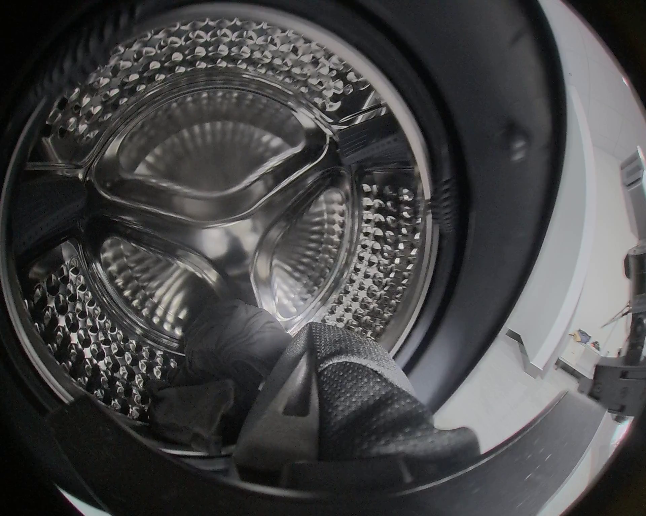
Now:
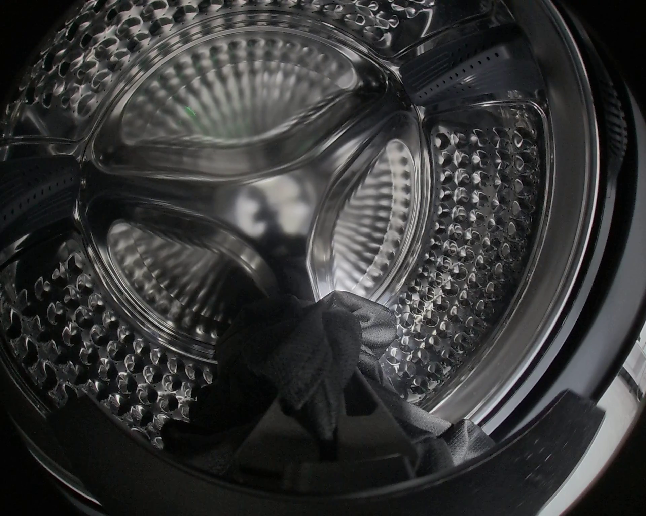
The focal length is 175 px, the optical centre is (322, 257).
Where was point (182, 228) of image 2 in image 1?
[162, 248]
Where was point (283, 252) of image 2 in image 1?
[235, 271]
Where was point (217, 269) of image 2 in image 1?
[185, 280]
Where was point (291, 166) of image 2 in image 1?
[244, 215]
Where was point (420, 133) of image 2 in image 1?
[351, 181]
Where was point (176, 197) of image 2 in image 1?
[159, 226]
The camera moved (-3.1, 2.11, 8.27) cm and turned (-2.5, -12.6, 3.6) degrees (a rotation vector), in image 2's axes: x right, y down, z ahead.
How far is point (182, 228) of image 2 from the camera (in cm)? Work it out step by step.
Same point in image 1: (162, 248)
Lens distortion: too large to triangulate
Depth by eye ≈ 15.0 cm
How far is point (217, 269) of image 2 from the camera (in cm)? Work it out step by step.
Same point in image 1: (185, 280)
Lens distortion: too large to triangulate
Depth by eye ≈ 18.2 cm
